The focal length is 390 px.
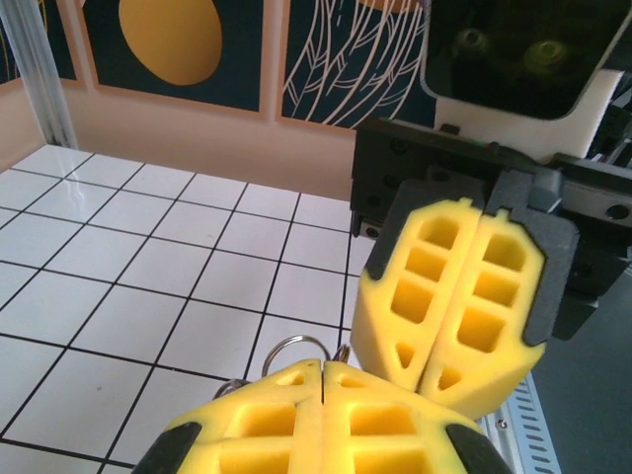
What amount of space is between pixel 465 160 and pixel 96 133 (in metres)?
0.85

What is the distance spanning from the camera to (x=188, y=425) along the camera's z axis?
6.4 cm

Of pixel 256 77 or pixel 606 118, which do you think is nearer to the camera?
pixel 606 118

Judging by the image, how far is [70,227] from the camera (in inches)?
22.72

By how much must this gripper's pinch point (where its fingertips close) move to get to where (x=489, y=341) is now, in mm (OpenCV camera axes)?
(46, -7, 11)

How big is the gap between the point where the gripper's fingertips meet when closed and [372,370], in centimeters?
2.1

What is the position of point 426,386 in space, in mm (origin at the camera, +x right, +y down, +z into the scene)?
(28, 37, 96)

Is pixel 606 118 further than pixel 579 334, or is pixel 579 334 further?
pixel 579 334

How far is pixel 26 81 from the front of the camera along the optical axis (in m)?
0.71

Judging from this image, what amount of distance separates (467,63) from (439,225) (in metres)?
0.04

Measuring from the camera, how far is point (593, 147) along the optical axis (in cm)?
22.5

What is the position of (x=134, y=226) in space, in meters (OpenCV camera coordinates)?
(-0.276, -0.019, 0.598)

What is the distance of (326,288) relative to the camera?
549 mm

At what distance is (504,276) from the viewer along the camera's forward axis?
0.11 m

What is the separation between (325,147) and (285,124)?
3.34 inches

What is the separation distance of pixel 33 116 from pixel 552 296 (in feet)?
3.00

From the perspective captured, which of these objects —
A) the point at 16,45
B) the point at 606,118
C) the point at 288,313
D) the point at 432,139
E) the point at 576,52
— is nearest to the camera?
the point at 576,52

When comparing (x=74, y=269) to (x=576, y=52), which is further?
(x=74, y=269)

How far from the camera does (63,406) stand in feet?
1.25

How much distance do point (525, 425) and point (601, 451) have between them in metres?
0.08

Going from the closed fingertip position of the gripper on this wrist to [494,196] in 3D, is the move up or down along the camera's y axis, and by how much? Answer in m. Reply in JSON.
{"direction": "up", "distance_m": 0.047}

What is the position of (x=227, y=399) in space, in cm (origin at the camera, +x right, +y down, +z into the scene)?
(-1.6, 3.0, 7.2)

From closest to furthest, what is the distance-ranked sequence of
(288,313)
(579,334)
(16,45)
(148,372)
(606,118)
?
(606,118) → (148,372) → (288,313) → (579,334) → (16,45)

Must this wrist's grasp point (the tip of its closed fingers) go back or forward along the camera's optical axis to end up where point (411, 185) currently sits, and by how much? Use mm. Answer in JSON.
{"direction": "forward", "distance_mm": 31}

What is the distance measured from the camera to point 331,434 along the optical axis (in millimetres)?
62

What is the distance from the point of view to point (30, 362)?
0.41 meters

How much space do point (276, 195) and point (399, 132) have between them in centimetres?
58.5
